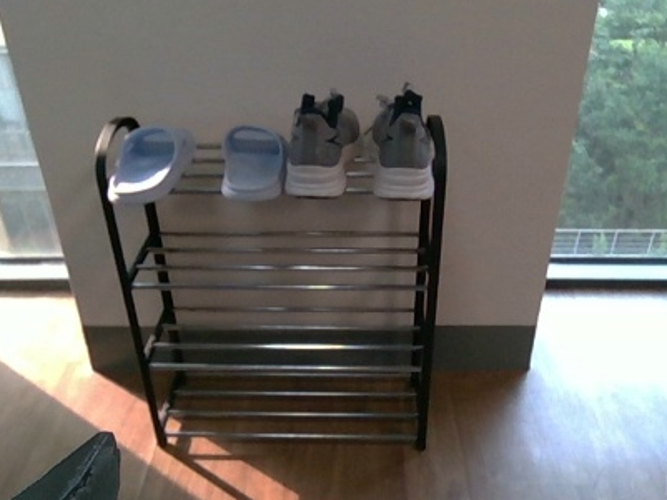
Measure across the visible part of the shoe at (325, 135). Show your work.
Actual span ≈ 14.1 cm
Edge pixels: (318, 196), (330, 95)
Span in the image = sqrt((330 - 318)^2 + (196 - 95)^2) = 102 px
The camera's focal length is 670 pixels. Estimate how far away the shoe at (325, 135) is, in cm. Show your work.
Distance from the camera = focal length * actual span / span in the image = 670 * 14.1 / 102 = 92.6 cm
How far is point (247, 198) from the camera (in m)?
0.969
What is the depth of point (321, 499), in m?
1.063
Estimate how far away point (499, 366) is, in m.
1.355
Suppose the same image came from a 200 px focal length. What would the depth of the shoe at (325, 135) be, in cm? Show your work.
Distance from the camera = focal length * actual span / span in the image = 200 * 14.1 / 102 = 27.6 cm
